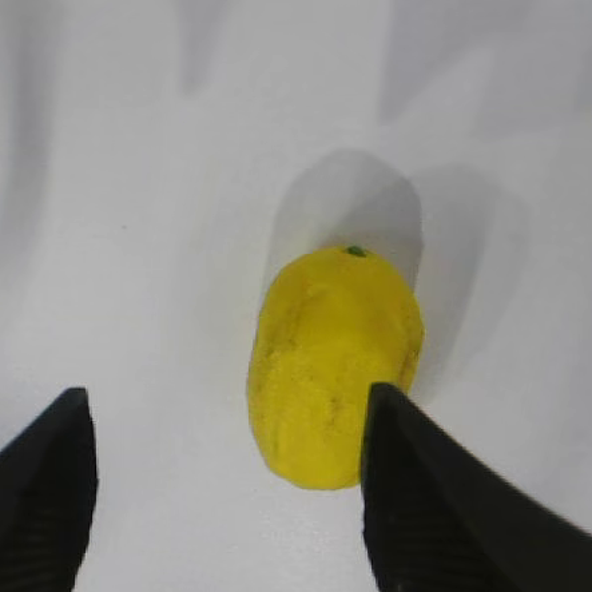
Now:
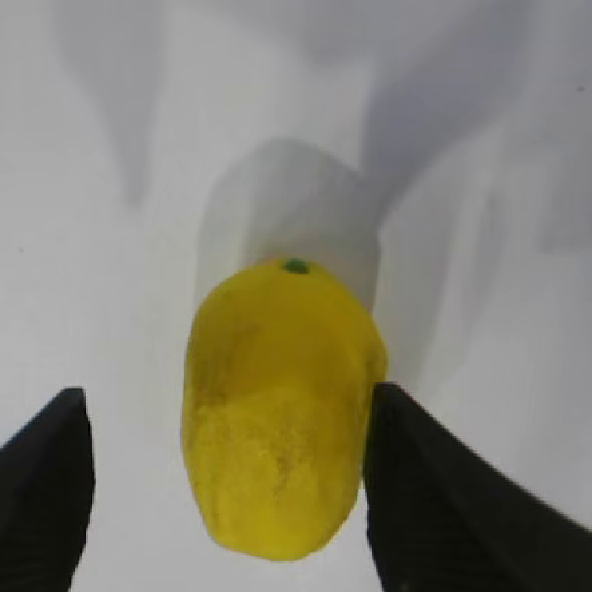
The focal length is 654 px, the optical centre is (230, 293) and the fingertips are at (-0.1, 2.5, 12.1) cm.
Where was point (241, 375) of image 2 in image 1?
[306, 330]
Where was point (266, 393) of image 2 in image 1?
[326, 345]
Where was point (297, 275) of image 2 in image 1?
[355, 258]
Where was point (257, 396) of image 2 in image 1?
[318, 347]
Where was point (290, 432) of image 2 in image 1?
[343, 378]
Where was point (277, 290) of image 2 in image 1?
[338, 268]
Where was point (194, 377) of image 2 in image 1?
[266, 332]
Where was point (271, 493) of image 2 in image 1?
[323, 428]
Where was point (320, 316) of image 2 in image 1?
[373, 288]
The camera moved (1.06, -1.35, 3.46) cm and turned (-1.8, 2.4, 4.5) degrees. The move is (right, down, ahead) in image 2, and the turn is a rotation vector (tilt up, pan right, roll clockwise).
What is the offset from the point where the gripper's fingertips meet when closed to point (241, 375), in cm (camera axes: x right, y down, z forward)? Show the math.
Match in image 1: (306, 330)
Lens distortion: small
Without the rotation = (306, 330) rotated by (1.8, -2.4, -4.5) degrees = (280, 304)
Parallax in y = 304 − 375 = -71 px
Pixels from centre = 304 − 293 = 11 px
Depth = (focal length × move down − pixels from centre × move ahead) / parallax = (654 × (-1.35) − 11 × 3.46) / (-71) = (-882.9 − 38.06) / (-71) = -920.96 / (-71) = 13.0 cm
Right of the camera = (x − centre x) × depth / focal length = (241 − 230) × 13.0 / 654 = 0.2 cm
Down from the camera = (y − centre y) × depth / focal length = (375 − 293) × 13.0 / 654 = 1.6 cm
From the fingertips = (right, down, depth) − fingertips = (0.2, 1.6, 13.0) − (-0.1, 2.5, 12.1) = (0.3, -0.9, 0.9) cm
Would closing now pinch that exact spot? maybe
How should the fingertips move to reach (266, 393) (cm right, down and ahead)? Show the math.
Match in image 1: (326, 345)
Lens distortion: small
Without the rotation = (326, 345) rotated by (1.8, -2.4, -4.5) degrees = (301, 318)
Parallax in y = 318 − 393 = -75 px
Pixels from centre = 318 − 293 = 25 px
Depth = (focal length × move down − pixels from centre × move ahead) / parallax = (654 × (-1.35) − 25 × 3.46) / (-75) = (-882.9 − 86.5) / (-75) = -969.4 / (-75) = 12.9 cm
Right of the camera = (x − centre x) × depth / focal length = (266 − 230) × 12.9 / 654 = 0.7 cm
Down from the camera = (y − centre y) × depth / focal length = (393 − 293) × 12.9 / 654 = 2.0 cm
From the fingertips = (right, down, depth) − fingertips = (0.7, 2.0, 12.9) − (-0.1, 2.5, 12.1) = (0.8, -0.5, 0.8) cm
Would closing now pinch that exact spot? maybe
